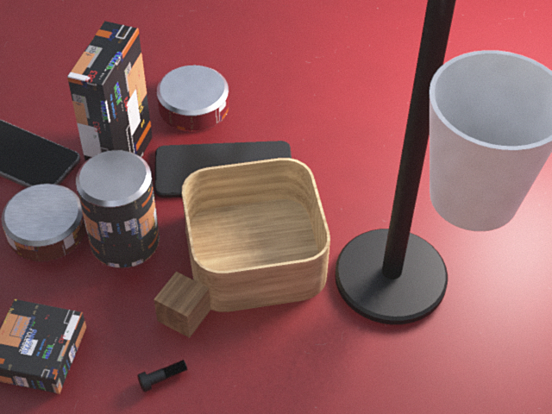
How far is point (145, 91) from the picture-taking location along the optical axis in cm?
106.2

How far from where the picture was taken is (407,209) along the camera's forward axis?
2.933 ft

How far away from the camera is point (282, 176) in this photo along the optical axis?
40.68 inches

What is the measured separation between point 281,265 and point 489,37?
0.504 metres

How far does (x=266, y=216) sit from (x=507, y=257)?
26.3 centimetres

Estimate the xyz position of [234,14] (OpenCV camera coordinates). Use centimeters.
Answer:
(-5.6, -25.7, 126.9)

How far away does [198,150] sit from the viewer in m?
1.101

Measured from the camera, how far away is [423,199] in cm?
107.0

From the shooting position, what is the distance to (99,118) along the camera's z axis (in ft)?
3.218

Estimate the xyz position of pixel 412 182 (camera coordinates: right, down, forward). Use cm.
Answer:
(12.4, -2.2, 86.4)

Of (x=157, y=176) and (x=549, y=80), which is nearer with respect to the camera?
(x=549, y=80)

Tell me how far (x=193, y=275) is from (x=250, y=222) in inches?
4.02

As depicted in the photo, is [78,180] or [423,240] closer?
[78,180]

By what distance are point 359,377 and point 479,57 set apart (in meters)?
0.424

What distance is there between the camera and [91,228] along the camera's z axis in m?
0.962

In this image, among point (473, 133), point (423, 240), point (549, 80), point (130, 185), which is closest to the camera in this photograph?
point (549, 80)

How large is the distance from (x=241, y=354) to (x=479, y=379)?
0.234 metres

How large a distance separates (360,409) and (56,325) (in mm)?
305

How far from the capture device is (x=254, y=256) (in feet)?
3.323

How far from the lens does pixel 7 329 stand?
3.026ft

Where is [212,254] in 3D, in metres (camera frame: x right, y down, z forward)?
(-0.067, 0.051, 1.014)

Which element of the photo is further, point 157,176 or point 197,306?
point 157,176

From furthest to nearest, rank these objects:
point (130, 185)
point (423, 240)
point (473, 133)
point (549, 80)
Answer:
point (423, 240) → point (130, 185) → point (473, 133) → point (549, 80)
